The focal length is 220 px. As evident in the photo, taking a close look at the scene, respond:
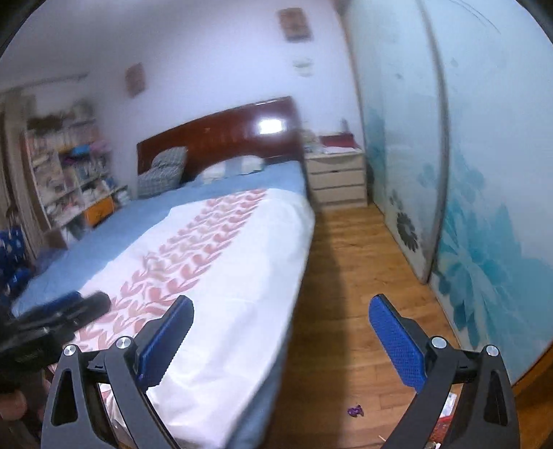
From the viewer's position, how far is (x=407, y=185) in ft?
3.461

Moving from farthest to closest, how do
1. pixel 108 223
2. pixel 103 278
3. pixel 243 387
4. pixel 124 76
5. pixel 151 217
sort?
1. pixel 124 76
2. pixel 108 223
3. pixel 151 217
4. pixel 103 278
5. pixel 243 387

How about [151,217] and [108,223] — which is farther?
[108,223]

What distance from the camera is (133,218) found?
52.37 inches

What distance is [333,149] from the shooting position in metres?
1.732

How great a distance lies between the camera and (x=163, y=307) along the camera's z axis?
17.18 inches

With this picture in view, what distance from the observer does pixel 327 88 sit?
174.8cm

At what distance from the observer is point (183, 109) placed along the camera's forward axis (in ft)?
6.330

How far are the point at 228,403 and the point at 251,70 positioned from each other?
229.1cm

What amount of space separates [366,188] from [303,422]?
175.3 cm

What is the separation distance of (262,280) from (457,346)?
0.871m

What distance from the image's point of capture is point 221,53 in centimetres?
167.1

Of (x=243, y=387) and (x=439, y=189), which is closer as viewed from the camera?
(x=243, y=387)

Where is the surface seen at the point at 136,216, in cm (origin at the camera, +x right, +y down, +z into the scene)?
(-98.1, -6.6, 134.4)

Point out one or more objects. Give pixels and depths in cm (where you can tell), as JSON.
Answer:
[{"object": "small purple wrapper", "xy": [355, 410], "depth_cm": 52.2}, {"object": "wooden floor strip", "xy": [350, 276], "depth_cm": 113.9}, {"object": "blue-flowered sliding doors", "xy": [480, 222]}, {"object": "nightstand", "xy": [339, 179], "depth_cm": 177.2}, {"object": "bed", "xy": [223, 262], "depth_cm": 59.9}]

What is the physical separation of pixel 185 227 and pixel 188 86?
5.756ft

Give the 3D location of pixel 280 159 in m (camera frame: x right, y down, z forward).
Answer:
(0.032, -0.578, 1.906)

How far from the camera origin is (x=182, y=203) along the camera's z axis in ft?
4.328
